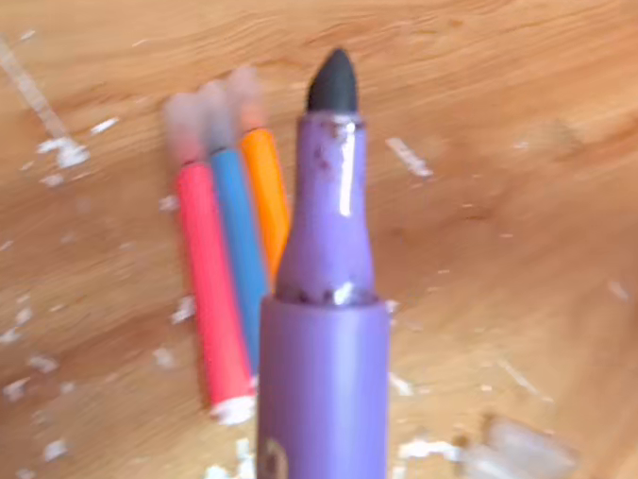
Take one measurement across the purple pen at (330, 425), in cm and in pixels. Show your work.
Real size: about 1.4 cm
Opposite edges: (257, 425), (388, 426)
Size in pixels = sqrt((388 - 257)^2 + (426 - 425)^2) = 131 px
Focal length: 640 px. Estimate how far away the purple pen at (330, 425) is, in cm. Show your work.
Depth = focal length * real size / size in pixels = 640 * 1.4 / 131 = 6.8 cm
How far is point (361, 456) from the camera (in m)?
0.066
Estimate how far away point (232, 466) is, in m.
0.224
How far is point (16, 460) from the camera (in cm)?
19.8
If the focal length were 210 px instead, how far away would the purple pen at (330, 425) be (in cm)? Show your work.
Depth = focal length * real size / size in pixels = 210 * 1.4 / 131 = 2.2 cm
